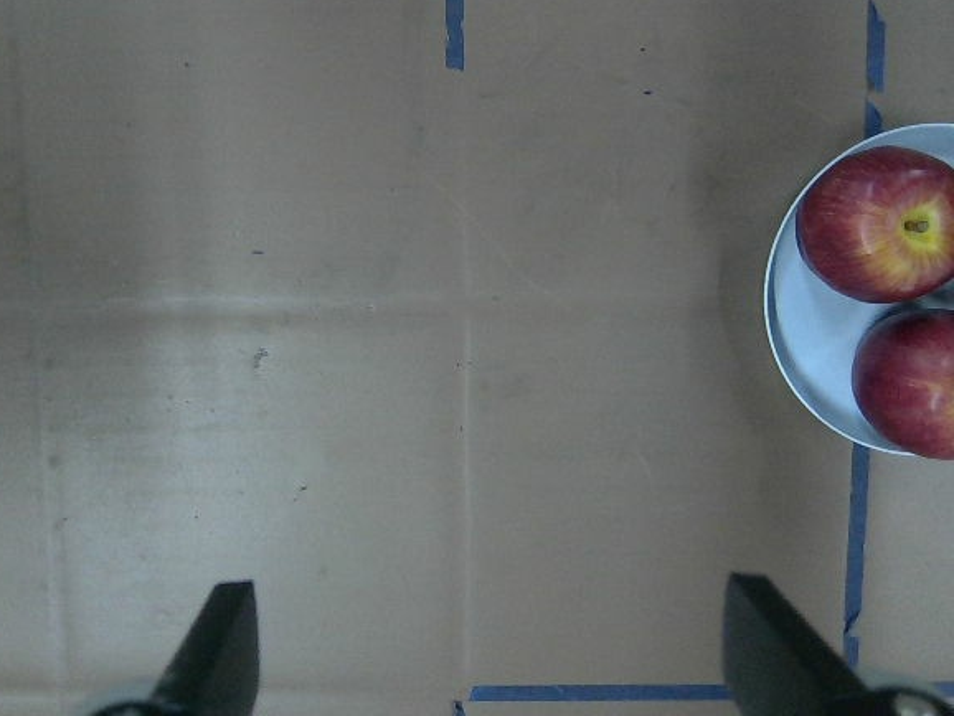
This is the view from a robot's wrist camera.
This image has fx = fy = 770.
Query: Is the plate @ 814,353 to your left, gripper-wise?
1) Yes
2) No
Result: 2) No
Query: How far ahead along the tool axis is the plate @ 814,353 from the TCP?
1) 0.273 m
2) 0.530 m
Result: 1) 0.273 m
